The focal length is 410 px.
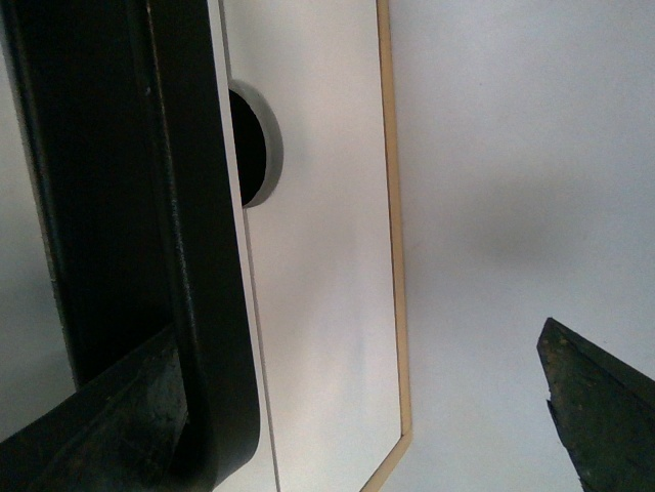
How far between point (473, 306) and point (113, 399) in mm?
181

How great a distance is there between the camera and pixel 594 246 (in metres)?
0.176

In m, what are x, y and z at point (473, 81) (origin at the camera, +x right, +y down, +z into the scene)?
(0.069, -0.080, 0.191)

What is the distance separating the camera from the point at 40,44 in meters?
0.074

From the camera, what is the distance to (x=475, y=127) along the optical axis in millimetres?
195

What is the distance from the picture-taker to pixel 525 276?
0.195 meters

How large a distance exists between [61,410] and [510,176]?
0.189m

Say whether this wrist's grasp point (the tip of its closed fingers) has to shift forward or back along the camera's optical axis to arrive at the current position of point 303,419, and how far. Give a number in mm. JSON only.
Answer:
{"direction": "forward", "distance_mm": 52}

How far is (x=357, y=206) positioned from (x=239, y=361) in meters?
0.116

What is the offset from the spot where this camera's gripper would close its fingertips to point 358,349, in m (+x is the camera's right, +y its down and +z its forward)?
(0.006, 0.024, 0.088)

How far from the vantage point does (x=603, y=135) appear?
0.167 m

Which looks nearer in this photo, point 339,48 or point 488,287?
point 339,48

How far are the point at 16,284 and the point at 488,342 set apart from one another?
0.652ft

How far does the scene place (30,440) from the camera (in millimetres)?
61

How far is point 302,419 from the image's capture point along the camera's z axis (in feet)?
0.504

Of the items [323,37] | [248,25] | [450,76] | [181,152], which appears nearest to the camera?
[181,152]

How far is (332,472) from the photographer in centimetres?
17.3

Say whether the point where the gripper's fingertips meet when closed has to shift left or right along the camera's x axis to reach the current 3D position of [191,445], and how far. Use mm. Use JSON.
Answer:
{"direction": "left", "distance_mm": 35}

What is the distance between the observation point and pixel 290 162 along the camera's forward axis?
0.476 feet

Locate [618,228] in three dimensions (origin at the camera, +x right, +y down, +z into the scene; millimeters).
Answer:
(122, -10, 170)

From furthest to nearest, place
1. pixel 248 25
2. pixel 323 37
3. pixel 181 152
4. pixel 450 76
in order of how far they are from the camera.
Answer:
pixel 450 76 > pixel 323 37 > pixel 248 25 > pixel 181 152

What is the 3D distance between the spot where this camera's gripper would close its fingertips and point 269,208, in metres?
0.058

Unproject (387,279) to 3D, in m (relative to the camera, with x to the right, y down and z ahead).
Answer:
(0.031, 0.014, 0.212)

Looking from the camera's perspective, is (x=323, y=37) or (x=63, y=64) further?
(x=323, y=37)

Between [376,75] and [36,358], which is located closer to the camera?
[36,358]

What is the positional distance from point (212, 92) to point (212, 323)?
4.3 cm
